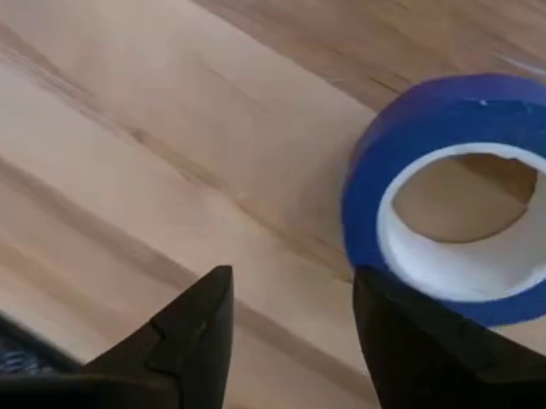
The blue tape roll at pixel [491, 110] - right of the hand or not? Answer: yes
